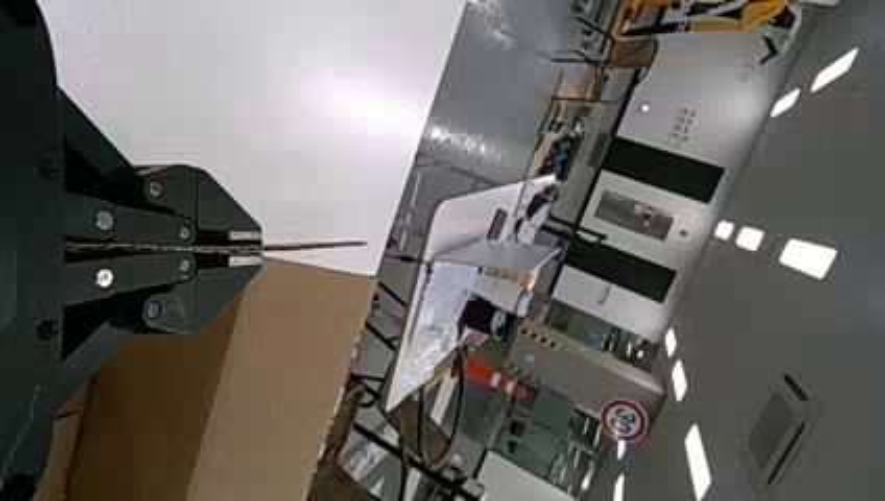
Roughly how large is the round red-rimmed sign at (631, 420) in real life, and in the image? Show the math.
Physical span ≈ 43.1 cm
Endpoints: (602, 420), (648, 420)
Span in pixels = 648 - 602 = 46 px
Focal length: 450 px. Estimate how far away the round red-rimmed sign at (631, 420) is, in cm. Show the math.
Distance from the camera = focal length * physical span / span in pixels = 450 * 43.1 / 46 = 421.6 cm
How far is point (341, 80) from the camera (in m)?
0.408
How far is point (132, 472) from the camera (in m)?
0.256
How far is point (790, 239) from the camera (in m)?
4.902
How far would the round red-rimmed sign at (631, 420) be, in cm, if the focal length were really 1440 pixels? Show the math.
Distance from the camera = focal length * physical span / span in pixels = 1440 * 43.1 / 46 = 1349.2 cm
